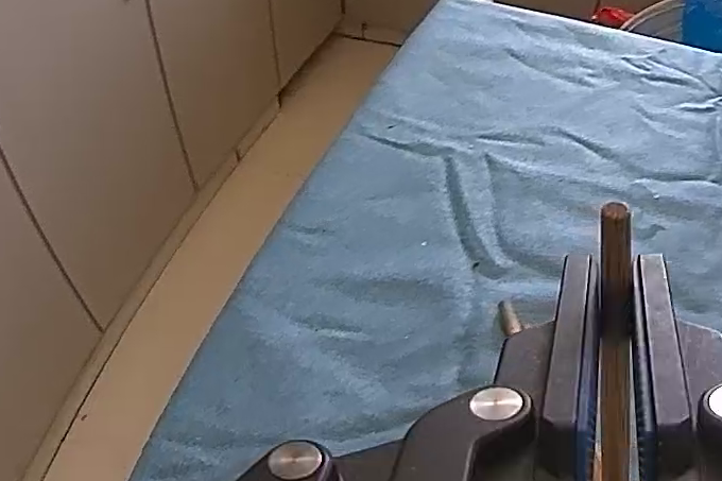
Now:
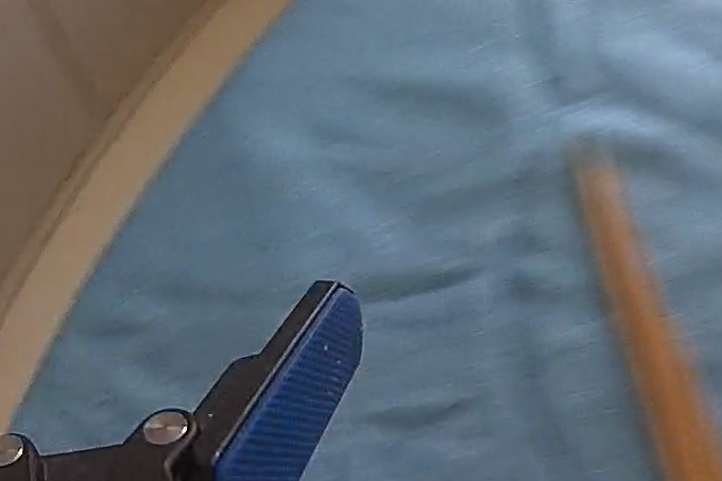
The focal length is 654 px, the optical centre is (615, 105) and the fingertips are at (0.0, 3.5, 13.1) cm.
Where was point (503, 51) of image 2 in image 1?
[438, 247]
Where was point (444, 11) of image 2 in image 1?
[390, 220]
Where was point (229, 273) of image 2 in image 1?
[258, 425]
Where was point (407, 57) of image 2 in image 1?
[367, 259]
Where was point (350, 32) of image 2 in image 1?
[323, 244]
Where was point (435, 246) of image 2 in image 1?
[404, 393]
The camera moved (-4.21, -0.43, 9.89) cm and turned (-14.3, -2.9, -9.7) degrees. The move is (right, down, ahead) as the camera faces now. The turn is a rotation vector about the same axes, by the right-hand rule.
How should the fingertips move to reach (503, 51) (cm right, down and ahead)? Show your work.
In image 1: (438, 247)
Lens distortion: too large to triangulate
Depth by eye ≈ 31.6 cm
Right of the camera = (x − centre x) × depth ÷ focal length = (503 − 615) × 31.6 ÷ 654 = -5.4 cm
Down from the camera = (y − centre y) × depth ÷ focal length = (51 − 105) × 31.6 ÷ 654 = -2.6 cm
From the fingertips = (right, down, depth) − fingertips = (-5.4, -2.6, 31.6) − (0.0, 3.5, 13.1) = (-5.4, -6.1, 18.5) cm
Between the fingers? no
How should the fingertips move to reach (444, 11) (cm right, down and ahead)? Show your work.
In image 1: (390, 220)
Lens distortion: too large to triangulate
Depth by eye ≈ 32.0 cm
Right of the camera ≈ -8.6 cm
Down from the camera ≈ -4.7 cm
From the fingertips = (right, down, depth) − fingertips = (-8.6, -4.7, 32.0) − (0.0, 3.5, 13.1) = (-8.6, -8.2, 18.9) cm
Between the fingers? no
